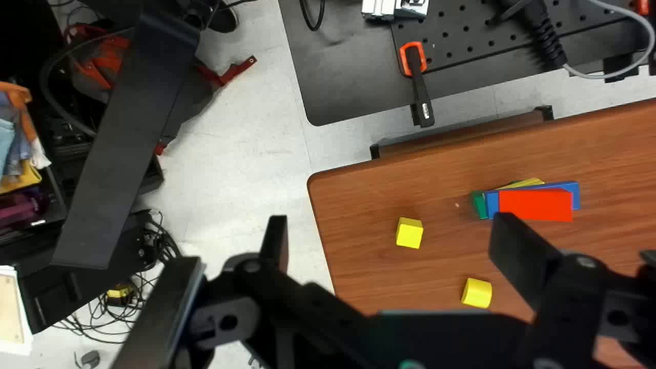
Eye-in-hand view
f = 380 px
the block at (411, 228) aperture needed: 3cm
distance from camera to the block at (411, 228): 49cm
